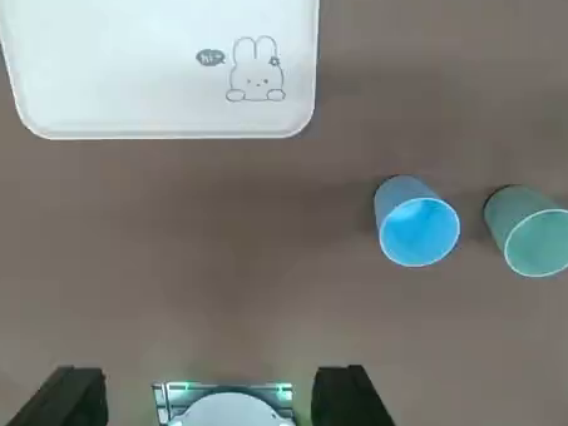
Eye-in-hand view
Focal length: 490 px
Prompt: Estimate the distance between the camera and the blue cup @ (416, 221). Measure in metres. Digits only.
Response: 0.54

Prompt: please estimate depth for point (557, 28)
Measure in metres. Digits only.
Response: 0.48

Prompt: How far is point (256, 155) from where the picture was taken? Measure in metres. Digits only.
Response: 0.53

